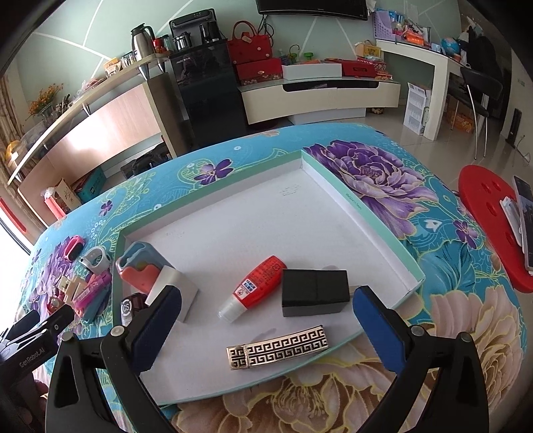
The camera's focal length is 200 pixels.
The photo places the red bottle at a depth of 0.171 m.
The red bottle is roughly 0.023 m across.
